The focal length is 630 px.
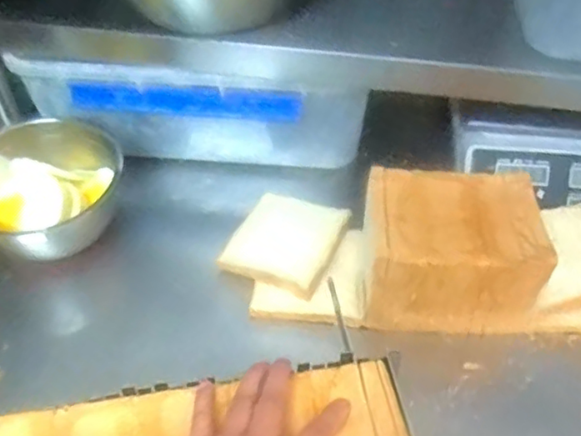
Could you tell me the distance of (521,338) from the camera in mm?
615

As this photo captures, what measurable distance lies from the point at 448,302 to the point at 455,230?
2.75 inches

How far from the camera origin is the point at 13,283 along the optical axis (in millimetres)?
656

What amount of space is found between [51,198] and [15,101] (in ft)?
0.660

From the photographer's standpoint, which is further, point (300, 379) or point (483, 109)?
point (483, 109)

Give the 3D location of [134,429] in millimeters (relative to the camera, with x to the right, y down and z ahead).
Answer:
(-110, 150, 445)

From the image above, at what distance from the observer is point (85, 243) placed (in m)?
0.682

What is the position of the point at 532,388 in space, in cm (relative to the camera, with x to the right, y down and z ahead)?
(22.2, 15.6, 58.0)

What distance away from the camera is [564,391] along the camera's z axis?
1.893 feet

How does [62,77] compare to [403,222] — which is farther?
[62,77]

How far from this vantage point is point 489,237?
0.572 meters

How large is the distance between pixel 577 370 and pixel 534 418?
0.070 metres

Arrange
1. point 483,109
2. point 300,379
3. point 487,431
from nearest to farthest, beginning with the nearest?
point 300,379 → point 487,431 → point 483,109

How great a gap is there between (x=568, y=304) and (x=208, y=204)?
1.307ft

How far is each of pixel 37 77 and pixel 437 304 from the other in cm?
49.2

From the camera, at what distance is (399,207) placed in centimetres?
59.1

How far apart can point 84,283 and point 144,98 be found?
0.693ft

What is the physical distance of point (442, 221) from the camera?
58.3cm

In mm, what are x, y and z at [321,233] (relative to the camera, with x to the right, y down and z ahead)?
(33, 16, 663)

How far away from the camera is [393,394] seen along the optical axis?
1.518 ft

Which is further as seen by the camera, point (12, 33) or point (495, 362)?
point (12, 33)

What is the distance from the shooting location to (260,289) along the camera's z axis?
63.1 cm

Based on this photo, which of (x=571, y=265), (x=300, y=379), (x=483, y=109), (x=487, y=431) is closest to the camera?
(x=300, y=379)
